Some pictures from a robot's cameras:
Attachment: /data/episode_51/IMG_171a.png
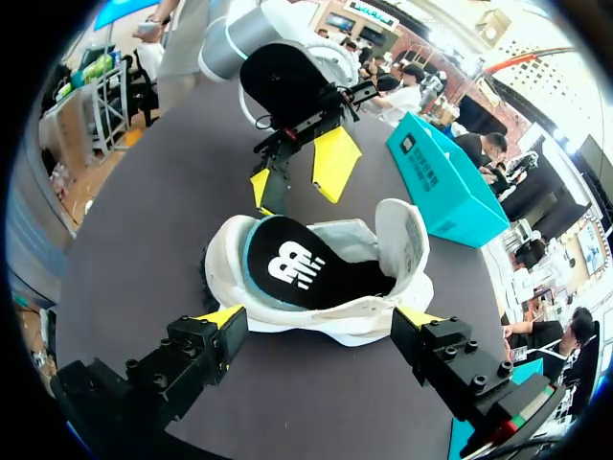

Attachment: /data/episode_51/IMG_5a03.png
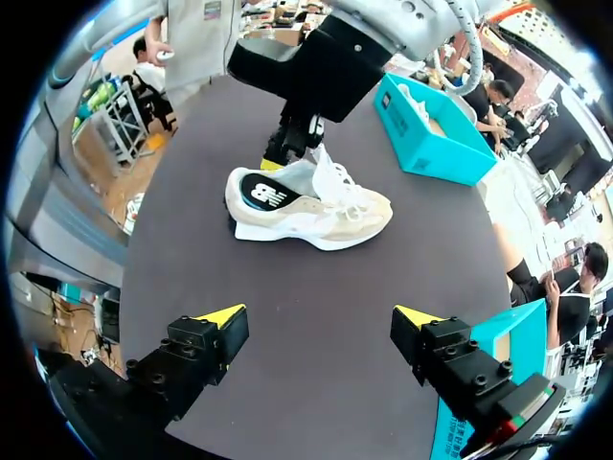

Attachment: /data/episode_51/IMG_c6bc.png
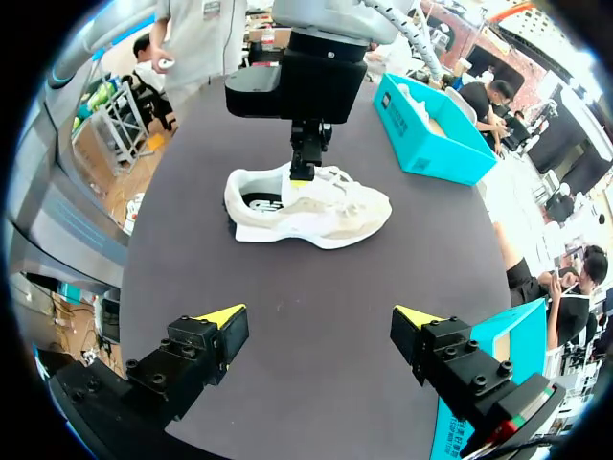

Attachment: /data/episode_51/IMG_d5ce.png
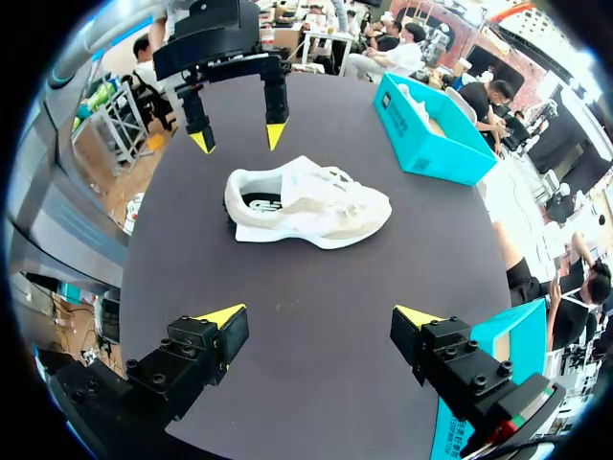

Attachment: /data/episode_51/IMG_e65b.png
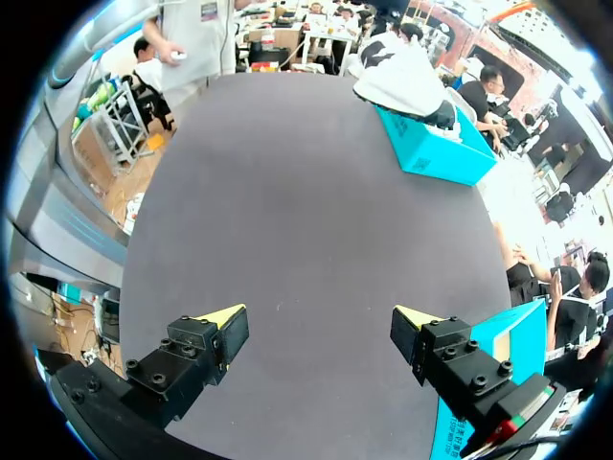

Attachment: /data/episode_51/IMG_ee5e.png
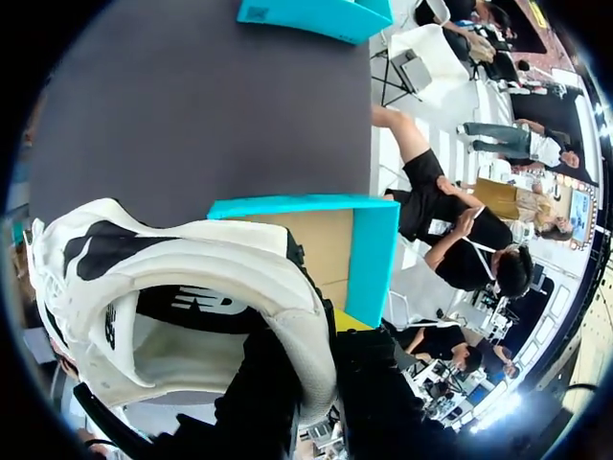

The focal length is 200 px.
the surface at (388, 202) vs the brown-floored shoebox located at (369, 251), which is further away the brown-floored shoebox located at (369, 251)
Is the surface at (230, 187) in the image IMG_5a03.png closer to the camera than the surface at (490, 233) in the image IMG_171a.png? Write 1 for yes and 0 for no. 1
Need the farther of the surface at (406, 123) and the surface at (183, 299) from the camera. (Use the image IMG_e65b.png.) the surface at (406, 123)
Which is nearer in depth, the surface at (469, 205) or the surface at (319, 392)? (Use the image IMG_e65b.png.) the surface at (319, 392)
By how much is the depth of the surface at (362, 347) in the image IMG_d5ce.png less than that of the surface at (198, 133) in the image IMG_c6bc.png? 14 cm
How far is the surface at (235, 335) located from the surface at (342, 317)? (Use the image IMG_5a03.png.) 25 cm
